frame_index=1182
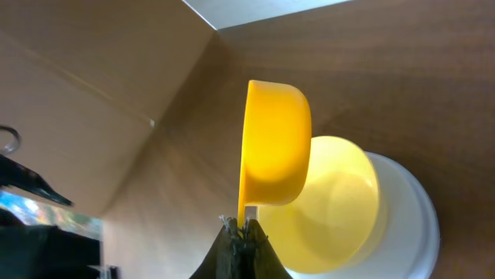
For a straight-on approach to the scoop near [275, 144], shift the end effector 1 cm right and 3 cm up.
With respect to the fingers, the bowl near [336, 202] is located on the right.
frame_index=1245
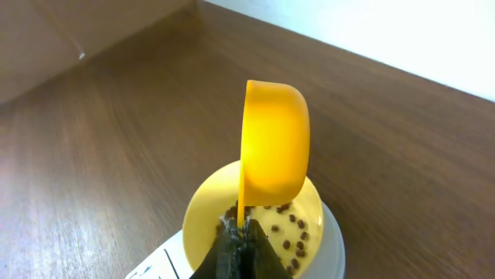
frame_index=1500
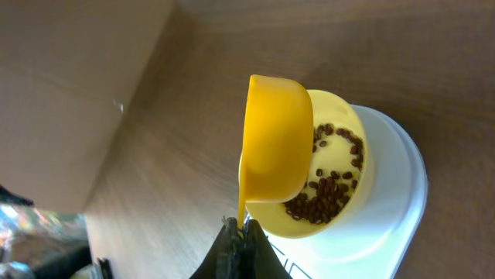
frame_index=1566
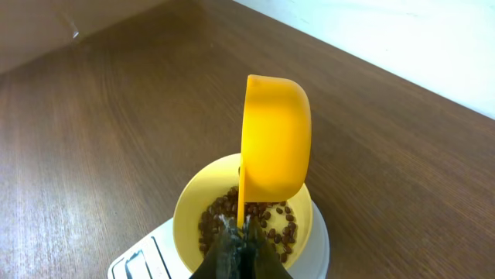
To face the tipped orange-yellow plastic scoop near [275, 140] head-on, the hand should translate 1 cm right and 3 cm up.
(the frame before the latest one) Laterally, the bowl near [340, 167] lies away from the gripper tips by 8 cm right.
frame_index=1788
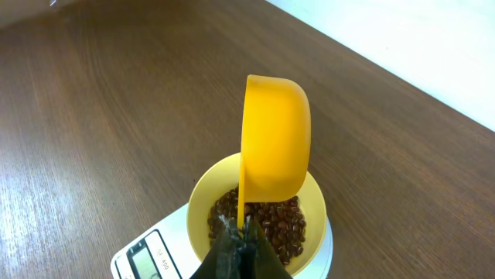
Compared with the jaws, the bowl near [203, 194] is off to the left.
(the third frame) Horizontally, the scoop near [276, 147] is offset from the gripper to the right.
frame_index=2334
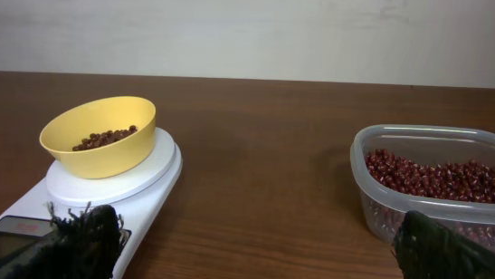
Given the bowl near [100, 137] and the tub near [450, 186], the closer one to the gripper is the tub.
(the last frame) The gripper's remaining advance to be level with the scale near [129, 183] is 18 cm.
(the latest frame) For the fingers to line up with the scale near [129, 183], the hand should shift 14 cm left.
